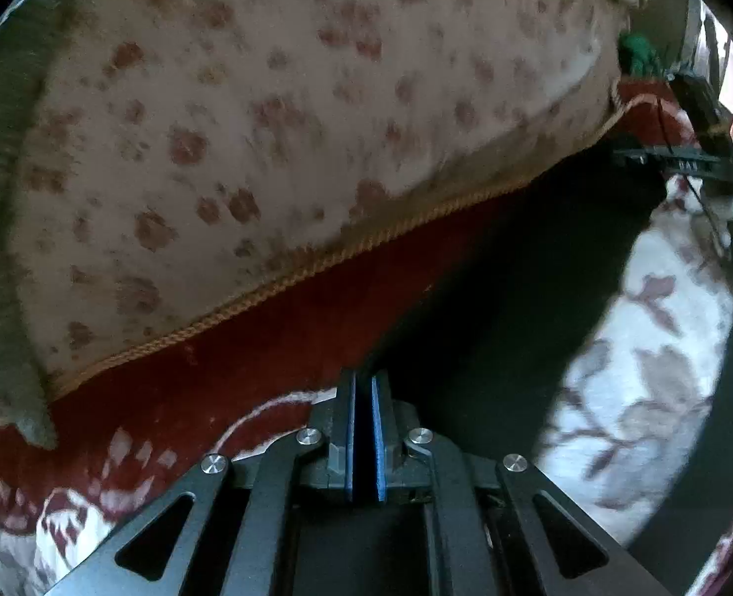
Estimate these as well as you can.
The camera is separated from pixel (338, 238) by 23.7 centimetres.
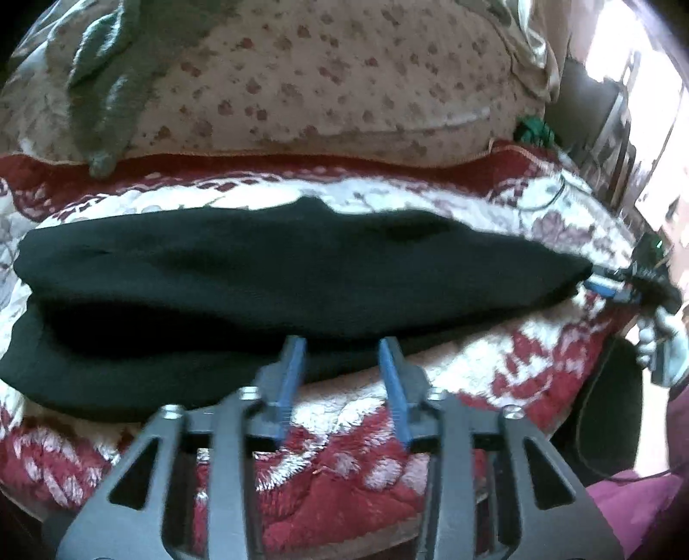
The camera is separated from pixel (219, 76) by 32.3 centimetres.
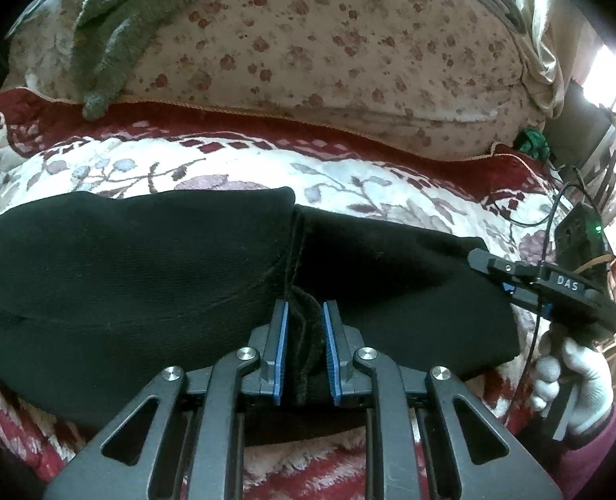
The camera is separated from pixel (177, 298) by 10.7 centimetres.
